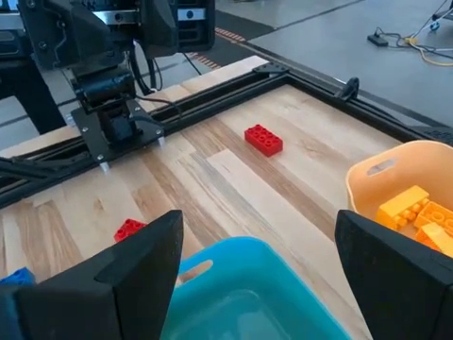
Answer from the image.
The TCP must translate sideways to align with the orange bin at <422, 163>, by 22.4 cm right.
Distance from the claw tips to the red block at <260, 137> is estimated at 40.2 cm.
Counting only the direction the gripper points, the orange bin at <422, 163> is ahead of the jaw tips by 26.0 cm.
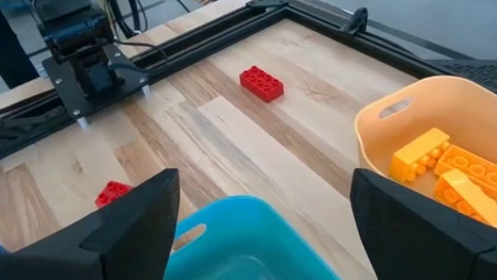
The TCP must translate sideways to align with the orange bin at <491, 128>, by 24.7 cm right.
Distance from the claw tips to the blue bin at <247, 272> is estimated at 23.6 cm.
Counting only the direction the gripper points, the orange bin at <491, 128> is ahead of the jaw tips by 22.5 cm.
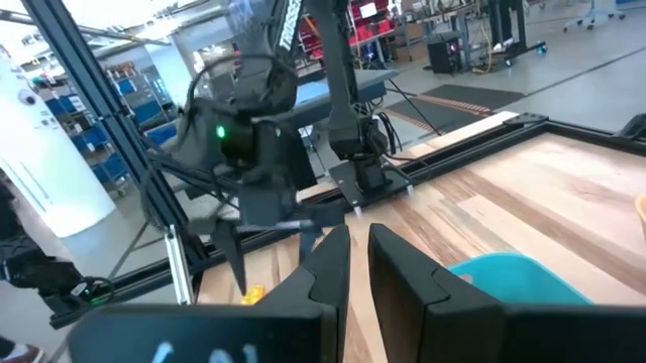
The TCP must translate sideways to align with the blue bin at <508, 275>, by 15.9 cm right.
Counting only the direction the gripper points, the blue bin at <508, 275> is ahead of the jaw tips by 15.9 cm.
